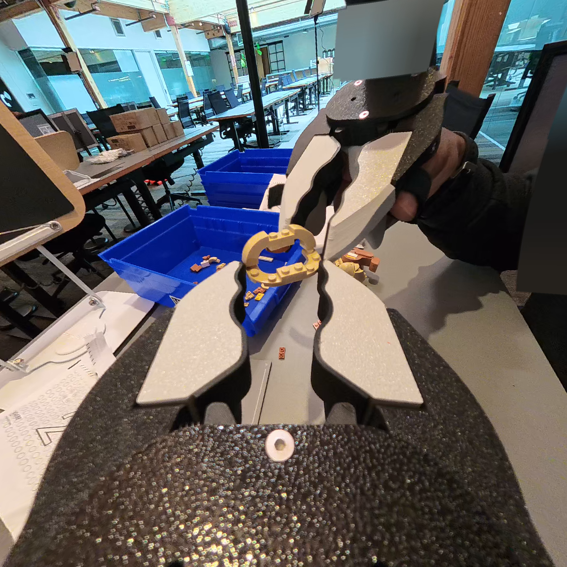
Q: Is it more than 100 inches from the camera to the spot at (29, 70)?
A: yes
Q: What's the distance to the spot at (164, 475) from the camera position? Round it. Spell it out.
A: two inches
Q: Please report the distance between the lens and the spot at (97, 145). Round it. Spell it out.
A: ninety-one inches
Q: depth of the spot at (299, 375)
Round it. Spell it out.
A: twelve inches
